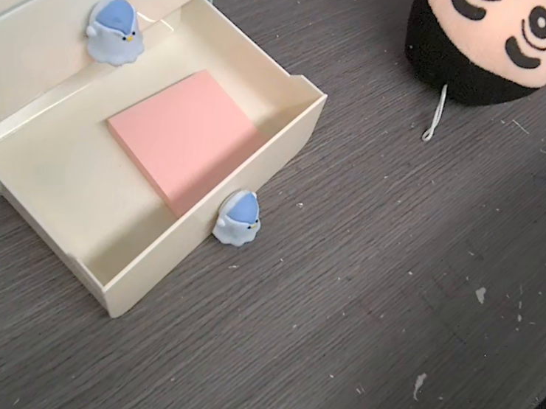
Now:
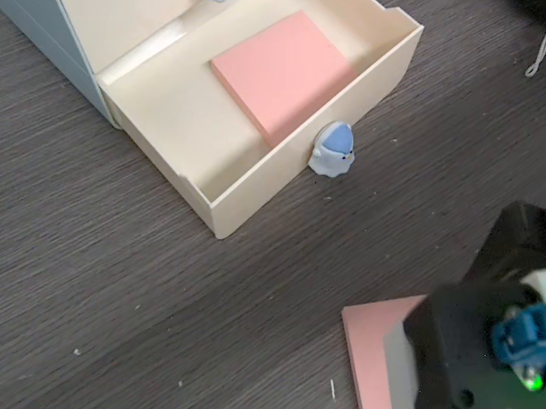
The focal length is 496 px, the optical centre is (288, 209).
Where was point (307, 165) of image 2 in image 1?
[211, 233]
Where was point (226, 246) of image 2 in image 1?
[122, 325]
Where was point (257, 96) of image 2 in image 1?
[157, 159]
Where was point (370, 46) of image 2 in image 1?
[275, 108]
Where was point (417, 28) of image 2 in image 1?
[321, 96]
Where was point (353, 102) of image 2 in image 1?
[257, 169]
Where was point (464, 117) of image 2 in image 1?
[366, 181]
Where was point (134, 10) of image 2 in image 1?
[16, 74]
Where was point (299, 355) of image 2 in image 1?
out of view
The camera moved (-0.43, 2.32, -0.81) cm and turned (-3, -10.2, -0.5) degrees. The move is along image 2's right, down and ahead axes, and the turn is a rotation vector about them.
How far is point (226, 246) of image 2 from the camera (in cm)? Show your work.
In image 1: (122, 325)
Lens distortion: small, but non-square pixels can throw off triangulation
Depth by eye ≈ 29.1 cm
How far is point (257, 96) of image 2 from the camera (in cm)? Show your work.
In image 1: (157, 159)
Lens distortion: small, but non-square pixels can throw off triangulation
Depth by eye ≈ 31.5 cm
